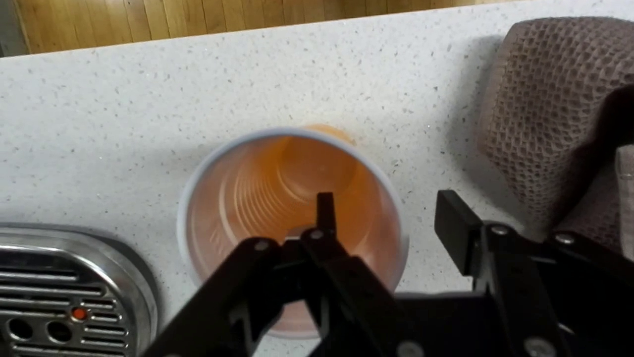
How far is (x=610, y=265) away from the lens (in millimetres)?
107

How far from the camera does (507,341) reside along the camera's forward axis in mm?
73

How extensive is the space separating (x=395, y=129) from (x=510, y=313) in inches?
7.07

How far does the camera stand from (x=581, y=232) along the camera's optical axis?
21.7cm

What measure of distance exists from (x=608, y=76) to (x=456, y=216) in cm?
9.9

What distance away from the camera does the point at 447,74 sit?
23.6cm

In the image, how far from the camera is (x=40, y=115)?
258 mm

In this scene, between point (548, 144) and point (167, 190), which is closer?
point (548, 144)

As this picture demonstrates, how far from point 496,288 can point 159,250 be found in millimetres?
256

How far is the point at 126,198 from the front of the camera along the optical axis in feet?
0.889

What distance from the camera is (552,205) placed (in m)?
0.225

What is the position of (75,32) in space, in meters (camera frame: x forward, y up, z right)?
(1.130, 0.453, -0.759)

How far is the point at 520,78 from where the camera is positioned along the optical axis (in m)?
0.199

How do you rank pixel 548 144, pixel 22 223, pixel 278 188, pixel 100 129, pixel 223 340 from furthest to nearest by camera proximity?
pixel 22 223 > pixel 100 129 > pixel 278 188 > pixel 548 144 > pixel 223 340

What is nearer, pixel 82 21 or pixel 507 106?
pixel 507 106

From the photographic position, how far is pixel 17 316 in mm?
259

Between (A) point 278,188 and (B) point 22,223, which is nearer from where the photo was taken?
(A) point 278,188

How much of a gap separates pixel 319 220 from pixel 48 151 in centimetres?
23.8

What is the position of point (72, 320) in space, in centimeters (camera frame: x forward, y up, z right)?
(25.7, -10.0, -17.5)

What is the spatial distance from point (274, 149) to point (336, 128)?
50 mm

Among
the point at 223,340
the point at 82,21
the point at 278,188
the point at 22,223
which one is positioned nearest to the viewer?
the point at 223,340

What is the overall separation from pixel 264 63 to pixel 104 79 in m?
0.111

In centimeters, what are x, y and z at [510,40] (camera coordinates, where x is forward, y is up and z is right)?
(20.2, 7.6, 10.6)
